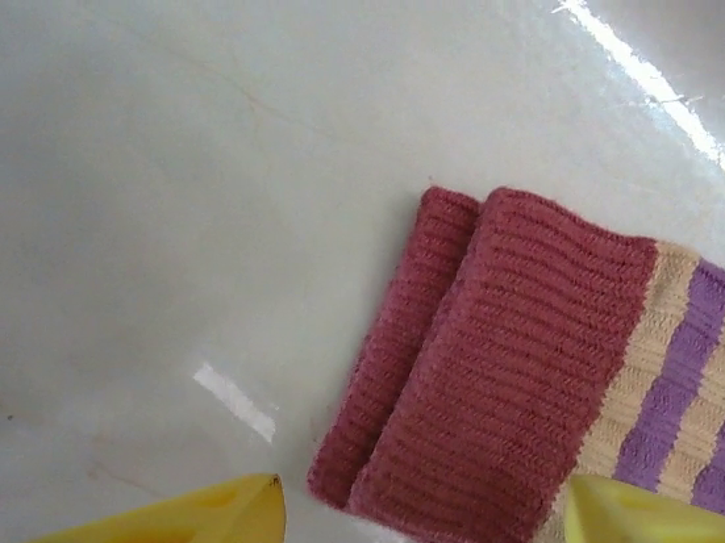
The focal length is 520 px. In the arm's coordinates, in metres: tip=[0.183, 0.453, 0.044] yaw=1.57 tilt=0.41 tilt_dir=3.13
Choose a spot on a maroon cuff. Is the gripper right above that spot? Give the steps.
Maroon cuff: at (500, 355)
Where the gripper would land: (425, 471)
Gap right in the image ~ 0.015 m
Gap up in the image ~ 0.025 m
Image right, in the arm's axes = (cos(yaw), sin(yaw)) = (cos(1.57), sin(1.57)) = (0.001, 1.000)
Image up, in the arm's axes = (-sin(yaw), cos(yaw)) = (-1.000, 0.001)
Move = gap right * image right + gap up * image up = 0.015 * (0.001, 1.000) + 0.025 * (-1.000, 0.001) = (-0.025, 0.015) m
Target = tip + move = (0.183, 0.453) + (-0.025, 0.015) = (0.158, 0.468) m
Distance to move = sqrt((-0.025)**2 + 0.015**2) = 0.029 m
Lined up (within 0.02 m)? 0.029 >= 0.02, so no
